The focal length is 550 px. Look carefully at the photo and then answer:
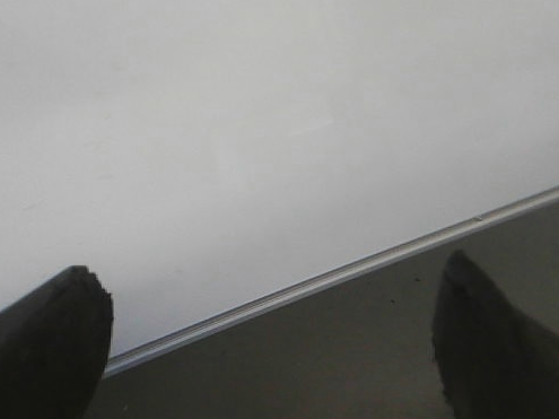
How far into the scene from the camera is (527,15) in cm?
36.0

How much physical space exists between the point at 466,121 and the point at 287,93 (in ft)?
0.468

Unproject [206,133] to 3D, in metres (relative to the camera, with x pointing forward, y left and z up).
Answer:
(0.347, 0.046, 0.048)

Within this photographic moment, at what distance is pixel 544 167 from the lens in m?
0.457

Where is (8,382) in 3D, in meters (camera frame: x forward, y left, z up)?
(0.080, 0.038, -0.024)

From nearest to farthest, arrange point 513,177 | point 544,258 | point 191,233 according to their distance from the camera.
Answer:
point 191,233 < point 513,177 < point 544,258

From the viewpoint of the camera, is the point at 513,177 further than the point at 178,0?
Yes

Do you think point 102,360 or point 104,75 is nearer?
point 102,360

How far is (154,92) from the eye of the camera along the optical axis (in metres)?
0.320

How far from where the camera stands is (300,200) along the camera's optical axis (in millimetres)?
404

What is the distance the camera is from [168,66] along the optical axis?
313mm

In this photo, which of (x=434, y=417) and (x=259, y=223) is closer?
(x=259, y=223)

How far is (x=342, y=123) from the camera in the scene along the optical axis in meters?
0.373

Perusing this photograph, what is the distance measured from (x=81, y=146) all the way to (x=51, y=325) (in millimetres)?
256

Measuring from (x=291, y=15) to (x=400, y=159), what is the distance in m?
0.144

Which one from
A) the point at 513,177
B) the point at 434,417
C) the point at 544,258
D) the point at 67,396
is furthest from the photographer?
the point at 544,258

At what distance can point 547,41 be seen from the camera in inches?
14.85

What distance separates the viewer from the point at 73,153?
0.329m

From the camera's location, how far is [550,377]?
7.6 centimetres

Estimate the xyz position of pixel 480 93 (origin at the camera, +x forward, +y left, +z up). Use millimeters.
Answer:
(390, -141, 82)

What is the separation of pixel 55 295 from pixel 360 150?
316 millimetres

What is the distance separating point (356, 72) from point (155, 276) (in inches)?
7.99

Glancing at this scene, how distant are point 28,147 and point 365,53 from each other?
0.210 metres
